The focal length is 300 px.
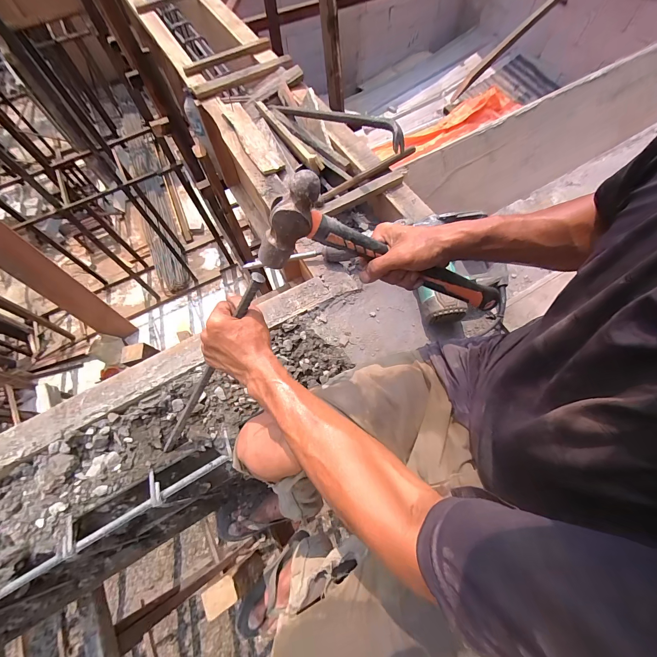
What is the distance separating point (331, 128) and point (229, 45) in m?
0.62

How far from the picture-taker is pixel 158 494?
0.55 m

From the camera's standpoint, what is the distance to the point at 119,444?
564 mm

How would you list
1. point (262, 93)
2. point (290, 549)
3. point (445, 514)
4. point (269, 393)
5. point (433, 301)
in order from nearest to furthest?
point (445, 514), point (269, 393), point (433, 301), point (290, 549), point (262, 93)

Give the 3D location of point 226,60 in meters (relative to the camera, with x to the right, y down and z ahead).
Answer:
(-0.358, -0.938, 1.054)

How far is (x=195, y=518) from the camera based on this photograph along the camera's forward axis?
80.9 cm

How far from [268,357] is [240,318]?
0.214 ft

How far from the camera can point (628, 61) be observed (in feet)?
3.30

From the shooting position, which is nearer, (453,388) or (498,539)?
(498,539)

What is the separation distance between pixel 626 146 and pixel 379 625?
1.15 m

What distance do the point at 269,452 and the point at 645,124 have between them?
65.24 inches

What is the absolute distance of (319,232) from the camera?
0.35 m

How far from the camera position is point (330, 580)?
0.43 metres

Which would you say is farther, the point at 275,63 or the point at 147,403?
the point at 275,63

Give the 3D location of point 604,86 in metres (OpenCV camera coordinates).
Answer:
(0.926, -0.812, 1.011)

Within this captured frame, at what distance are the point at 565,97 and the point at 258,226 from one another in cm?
115.9

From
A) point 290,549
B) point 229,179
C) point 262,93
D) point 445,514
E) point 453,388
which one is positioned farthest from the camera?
point 229,179

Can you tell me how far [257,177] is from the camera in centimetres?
81.4

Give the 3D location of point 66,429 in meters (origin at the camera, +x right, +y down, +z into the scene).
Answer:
(-0.481, 0.186, 0.554)

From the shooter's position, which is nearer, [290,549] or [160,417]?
[160,417]

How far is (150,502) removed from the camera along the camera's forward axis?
1.790 ft

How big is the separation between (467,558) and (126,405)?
0.61 meters

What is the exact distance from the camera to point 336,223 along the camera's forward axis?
1.156ft
